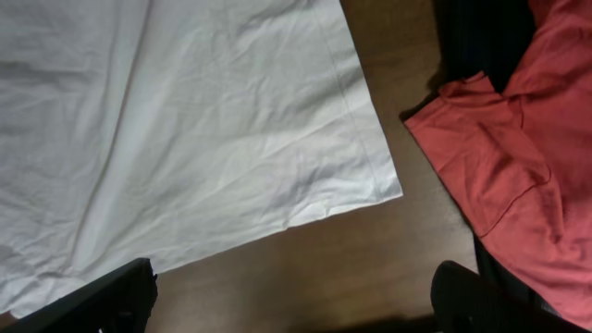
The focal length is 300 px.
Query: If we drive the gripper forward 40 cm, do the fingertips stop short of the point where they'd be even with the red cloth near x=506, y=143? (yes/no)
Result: No
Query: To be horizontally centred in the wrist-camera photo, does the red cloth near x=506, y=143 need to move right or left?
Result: Left
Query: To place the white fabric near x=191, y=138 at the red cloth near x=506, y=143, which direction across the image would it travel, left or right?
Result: Right
